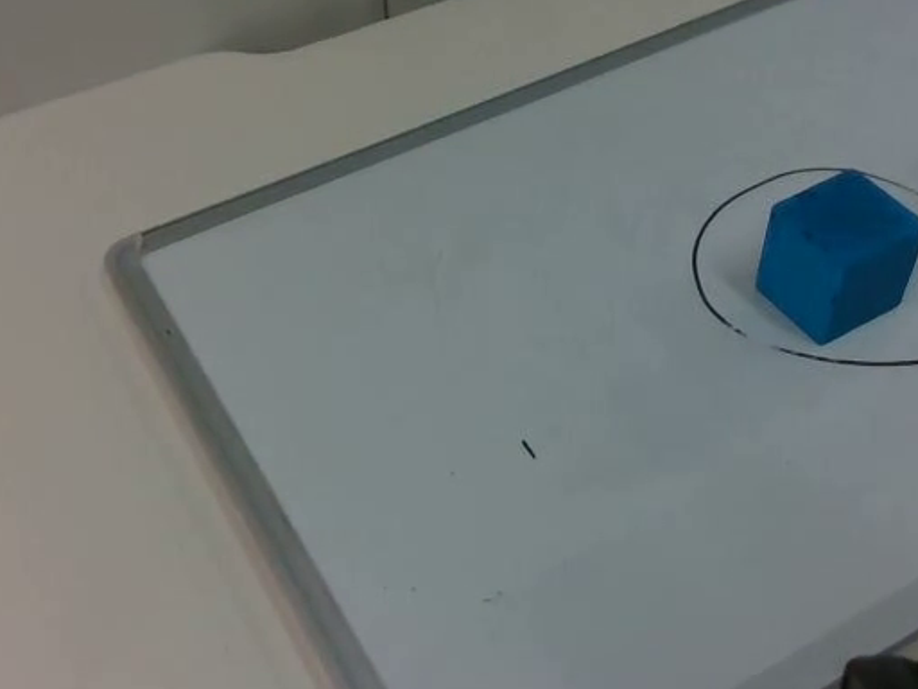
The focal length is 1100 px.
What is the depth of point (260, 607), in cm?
44.2
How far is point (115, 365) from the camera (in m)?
0.54
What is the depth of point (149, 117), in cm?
67.4
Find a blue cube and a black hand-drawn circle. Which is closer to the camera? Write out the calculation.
Blue cube: pixel (843, 243), depth ≈ 48.3 cm
Black hand-drawn circle: pixel (915, 191), depth ≈ 58.2 cm
Depths: 48.3 < 58.2
Closer: blue cube
